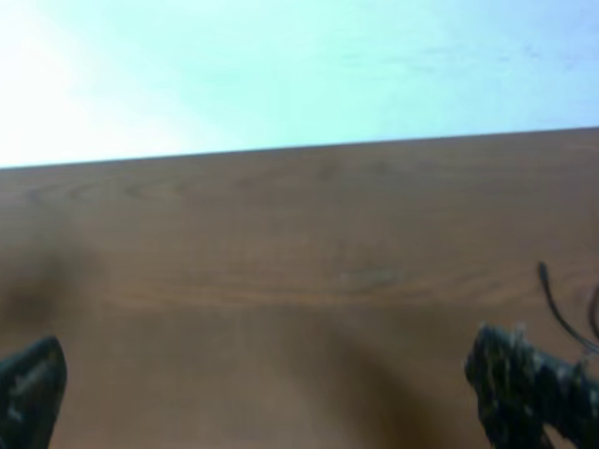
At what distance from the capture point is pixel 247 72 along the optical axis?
2.108ft

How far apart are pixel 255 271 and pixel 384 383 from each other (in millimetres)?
206

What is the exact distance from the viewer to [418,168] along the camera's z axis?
0.66 metres

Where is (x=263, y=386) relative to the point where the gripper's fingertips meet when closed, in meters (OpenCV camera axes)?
(-0.027, 0.131, 0.319)

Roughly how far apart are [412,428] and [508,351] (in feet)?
1.11

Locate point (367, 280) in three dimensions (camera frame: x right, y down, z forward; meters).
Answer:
(0.081, 0.067, 0.504)

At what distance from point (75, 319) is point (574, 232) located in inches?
25.04

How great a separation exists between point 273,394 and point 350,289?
0.15 m

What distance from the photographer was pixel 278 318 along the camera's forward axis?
0.47 m

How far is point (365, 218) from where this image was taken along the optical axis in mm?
582

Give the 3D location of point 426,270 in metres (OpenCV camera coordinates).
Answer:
(0.152, 0.055, 0.511)

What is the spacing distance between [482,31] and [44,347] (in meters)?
0.68

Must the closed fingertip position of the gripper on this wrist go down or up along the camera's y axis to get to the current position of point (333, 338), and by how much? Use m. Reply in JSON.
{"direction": "down", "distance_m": 0.090}

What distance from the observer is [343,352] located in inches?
17.18

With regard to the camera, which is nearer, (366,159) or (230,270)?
(230,270)

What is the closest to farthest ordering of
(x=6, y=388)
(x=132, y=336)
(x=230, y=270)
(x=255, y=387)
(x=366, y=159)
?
(x=6, y=388), (x=255, y=387), (x=132, y=336), (x=230, y=270), (x=366, y=159)

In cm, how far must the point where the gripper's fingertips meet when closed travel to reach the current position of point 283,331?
37.4

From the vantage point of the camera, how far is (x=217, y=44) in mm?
613

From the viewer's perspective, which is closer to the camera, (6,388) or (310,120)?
(6,388)

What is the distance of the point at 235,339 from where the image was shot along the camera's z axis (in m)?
0.45

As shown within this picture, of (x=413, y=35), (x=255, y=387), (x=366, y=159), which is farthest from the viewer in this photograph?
(x=366, y=159)

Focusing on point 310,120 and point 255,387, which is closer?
point 255,387

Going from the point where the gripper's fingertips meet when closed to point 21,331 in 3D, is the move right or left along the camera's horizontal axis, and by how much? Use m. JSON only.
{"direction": "left", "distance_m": 0.339}

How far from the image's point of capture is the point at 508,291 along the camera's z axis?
482 mm

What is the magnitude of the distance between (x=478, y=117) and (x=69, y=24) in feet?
2.20

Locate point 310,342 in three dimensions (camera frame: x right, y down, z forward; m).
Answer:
(0.011, 0.129, 0.447)

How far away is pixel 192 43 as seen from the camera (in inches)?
24.04
